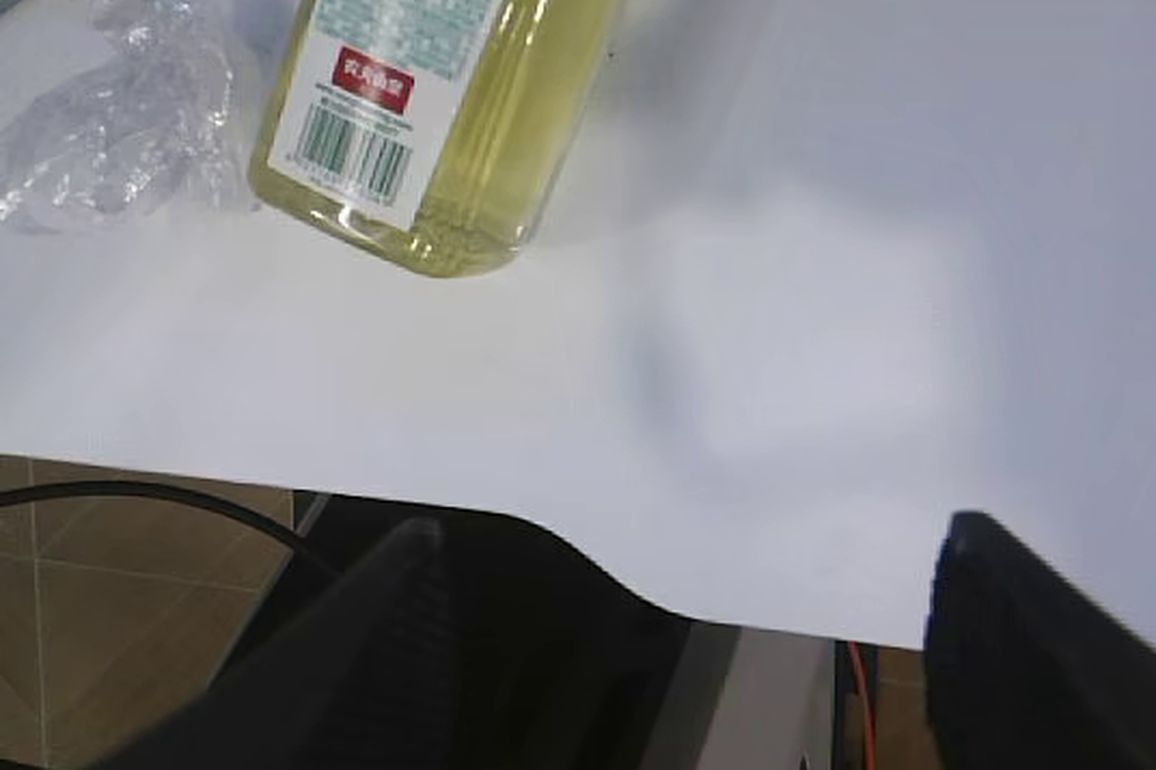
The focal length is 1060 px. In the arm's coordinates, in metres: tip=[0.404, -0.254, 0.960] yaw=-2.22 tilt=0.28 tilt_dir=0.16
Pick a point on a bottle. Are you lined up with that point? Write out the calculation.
Bottle: pixel (464, 39)
Where the gripper would land: (804, 275)
Offset right in the image ≈ -0.070 m
Offset up in the image ≈ 0.060 m
Image right, in the arm's axes = (cos(yaw), sin(yaw)) = (cos(-2.22), sin(-2.22)) = (-0.605, -0.797)
Image up, in the arm's axes = (-sin(yaw), cos(yaw)) = (0.797, -0.605)
Move = offset right × image right + offset up × image up = -0.070 × (-0.605, -0.797) + 0.060 × (0.797, -0.605) = (0.090, 0.019) m
Target = tip + move = (0.404, -0.254) + (0.090, 0.019) = (0.494, -0.235) m
Length of the move = √(0.090² + 0.019²) = 0.092 m
Lined up (within 0.02 m)? 0.092 ≥ 0.02, so no
